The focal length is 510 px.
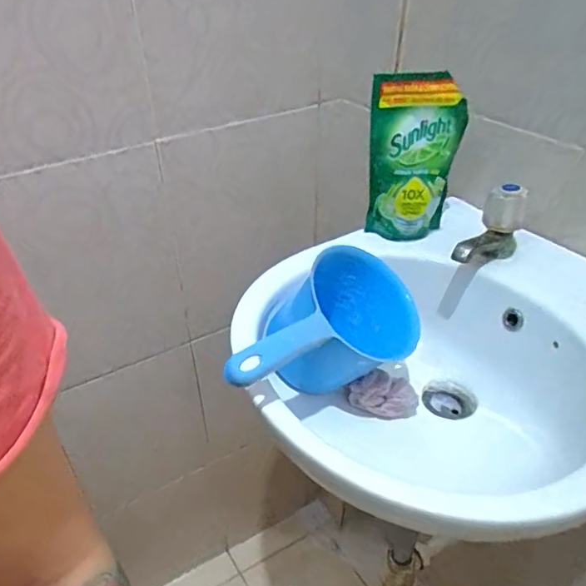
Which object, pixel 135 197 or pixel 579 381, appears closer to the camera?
pixel 579 381

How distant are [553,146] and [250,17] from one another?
1.288 feet

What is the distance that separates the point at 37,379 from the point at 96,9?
0.477 meters

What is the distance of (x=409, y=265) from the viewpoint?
2.131 feet

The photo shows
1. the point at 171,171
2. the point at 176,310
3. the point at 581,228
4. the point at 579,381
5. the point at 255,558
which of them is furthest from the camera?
the point at 255,558

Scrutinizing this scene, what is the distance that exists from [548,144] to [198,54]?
0.418 m

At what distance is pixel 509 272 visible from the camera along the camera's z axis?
0.605 metres

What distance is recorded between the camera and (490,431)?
57.4 centimetres

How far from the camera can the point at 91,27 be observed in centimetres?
56.3

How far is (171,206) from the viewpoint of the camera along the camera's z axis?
71.1 cm

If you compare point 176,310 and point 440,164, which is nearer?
point 440,164

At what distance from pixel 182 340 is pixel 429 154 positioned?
45.4 centimetres

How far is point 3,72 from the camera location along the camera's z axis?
530 millimetres

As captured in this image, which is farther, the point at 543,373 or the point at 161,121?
the point at 161,121

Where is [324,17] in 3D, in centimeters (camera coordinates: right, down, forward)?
(3.6, -33.2, 67.3)

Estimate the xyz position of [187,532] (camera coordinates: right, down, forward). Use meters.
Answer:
(-0.257, 0.585, 1.168)

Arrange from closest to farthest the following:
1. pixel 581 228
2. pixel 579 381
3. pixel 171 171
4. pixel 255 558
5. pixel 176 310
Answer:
pixel 579 381, pixel 581 228, pixel 171 171, pixel 176 310, pixel 255 558

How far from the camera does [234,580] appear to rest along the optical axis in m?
1.140

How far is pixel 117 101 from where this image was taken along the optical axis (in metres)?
0.605

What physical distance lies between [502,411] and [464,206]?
0.978ft

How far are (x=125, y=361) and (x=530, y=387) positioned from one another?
0.565 m

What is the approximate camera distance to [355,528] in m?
1.252

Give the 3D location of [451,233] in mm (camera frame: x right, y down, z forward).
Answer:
(197, -71, 666)
